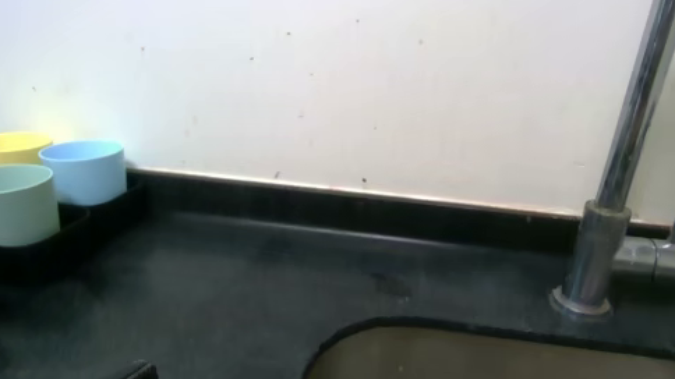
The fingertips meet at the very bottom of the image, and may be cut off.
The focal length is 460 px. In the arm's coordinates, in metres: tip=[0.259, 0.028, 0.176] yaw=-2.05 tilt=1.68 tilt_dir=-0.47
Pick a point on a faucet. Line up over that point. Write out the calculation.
Faucet: at (608, 252)
Spot straight below the gripper: below the image
Offset right in the image ≈ 0.168 m
Offset up in the image ≈ 0.260 m
Image right, in the arm's axes = (cos(yaw), sin(yaw)) = (cos(-2.05), sin(-2.05)) = (-0.461, -0.887)
Image up, in the arm's axes = (-sin(yaw), cos(yaw)) = (0.887, -0.461)
Move = offset right × image right + offset up × image up = 0.168 × (-0.461, -0.887) + 0.260 × (0.887, -0.461) = (0.153, -0.269) m
Target = tip + move = (0.259, 0.028) + (0.153, -0.269) = (0.412, -0.241) m
Distance to move = √(0.153² + (-0.269)²) = 0.309 m
Already lined up (within 0.02 m)? 0.309 ≥ 0.02, so no
